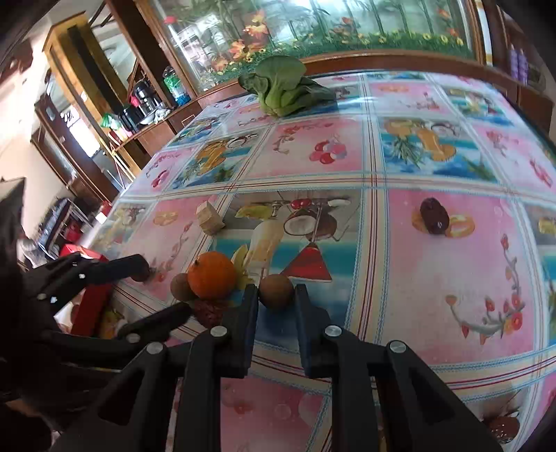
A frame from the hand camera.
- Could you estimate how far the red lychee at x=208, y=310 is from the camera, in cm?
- 13.2 cm
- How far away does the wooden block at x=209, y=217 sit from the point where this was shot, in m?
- 0.172 m
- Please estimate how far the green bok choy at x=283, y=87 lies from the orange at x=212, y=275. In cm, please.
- 28.6 cm
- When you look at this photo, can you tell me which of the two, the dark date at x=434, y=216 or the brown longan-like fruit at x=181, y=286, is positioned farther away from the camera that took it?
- The brown longan-like fruit
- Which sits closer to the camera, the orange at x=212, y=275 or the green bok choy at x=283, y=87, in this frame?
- The orange
